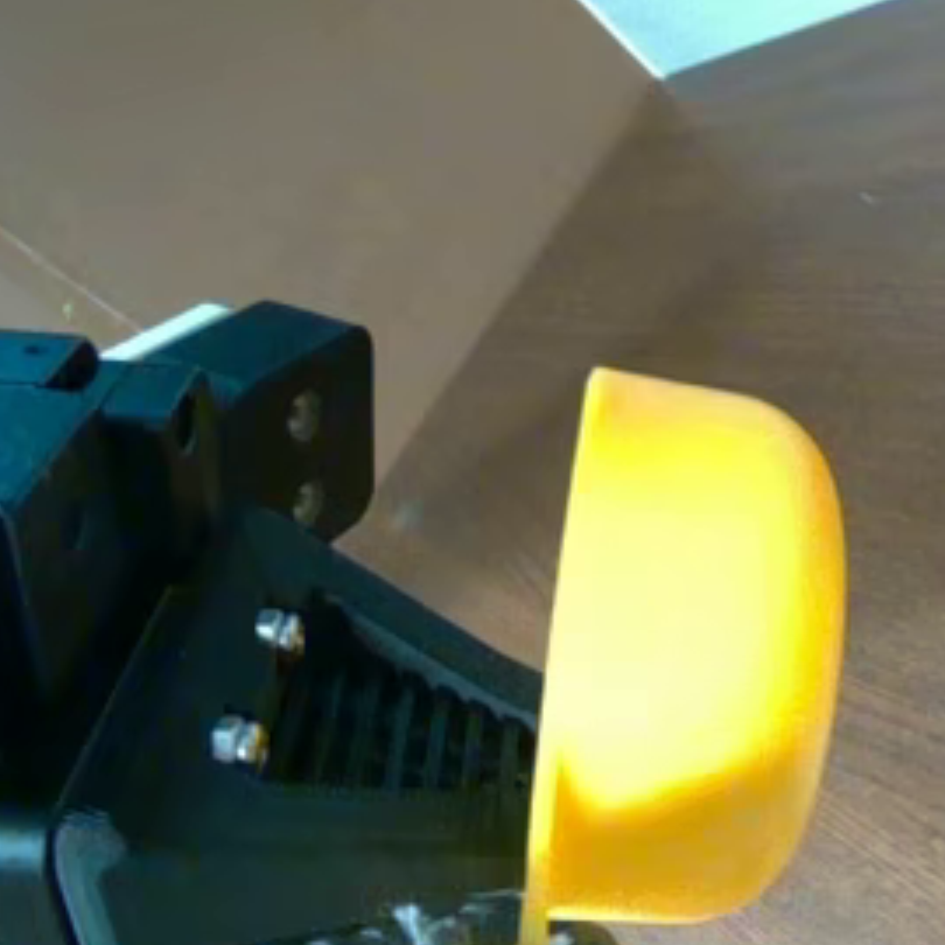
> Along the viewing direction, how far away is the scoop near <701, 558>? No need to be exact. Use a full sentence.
The distance from the camera to the scoop near <701, 558> is 0.10 m.
